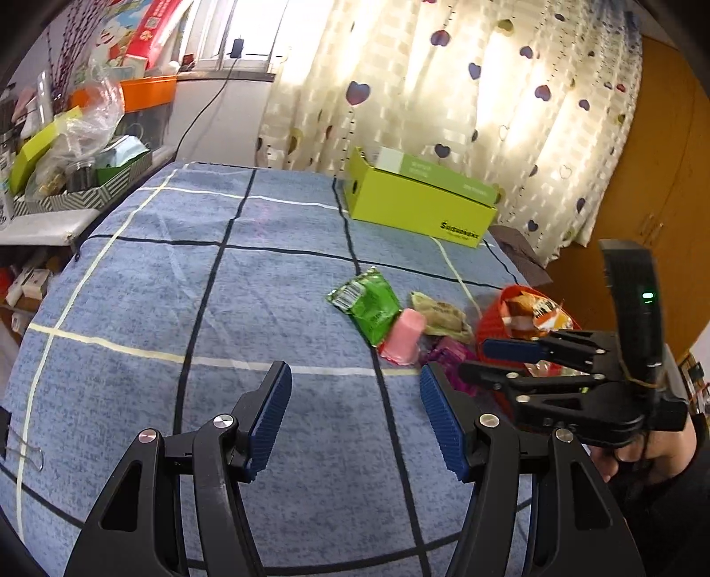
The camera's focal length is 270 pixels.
| farther object (the spot at x=501, y=266 | the spot at x=155, y=275) | The spot at x=501, y=266 |
| camera range to the spot at x=219, y=365 | 19.4 cm |
| greater camera distance (the spot at x=193, y=217, the spot at x=149, y=448) | The spot at x=193, y=217 |
| depth of the spot at x=443, y=313 | 29.0 cm |
| Euclidean the spot at x=443, y=313–the spot at x=219, y=365 | 23.1 cm |
| the spot at x=479, y=350 depth | 27.9 cm |
| the spot at x=149, y=448 → the spot at x=155, y=275 length | 24.0 cm |
| 3D dist the spot at x=193, y=217 to the spot at x=501, y=266 | 54.7 cm |
